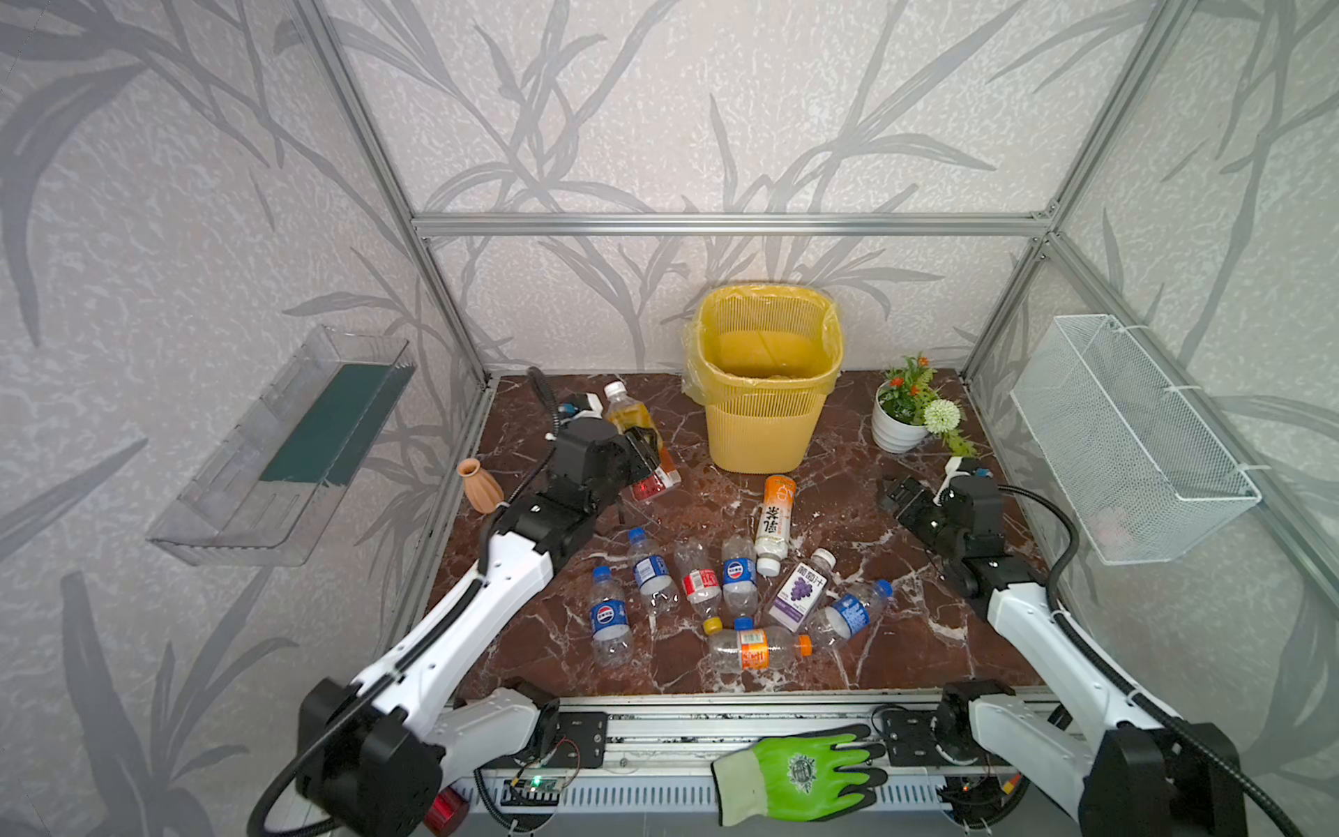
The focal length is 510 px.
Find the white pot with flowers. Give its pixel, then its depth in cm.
(907, 409), 105.2 cm
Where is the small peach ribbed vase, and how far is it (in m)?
(485, 493), 0.943 m
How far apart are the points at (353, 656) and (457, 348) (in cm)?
63.4
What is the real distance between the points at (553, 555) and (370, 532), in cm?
54.6
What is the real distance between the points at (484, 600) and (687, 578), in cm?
43.2
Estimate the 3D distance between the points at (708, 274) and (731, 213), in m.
0.142
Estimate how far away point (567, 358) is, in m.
1.239
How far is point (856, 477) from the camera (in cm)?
105.0
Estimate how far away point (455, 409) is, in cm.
117.2
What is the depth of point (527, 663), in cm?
82.2
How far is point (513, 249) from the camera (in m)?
1.018
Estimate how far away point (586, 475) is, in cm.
57.9
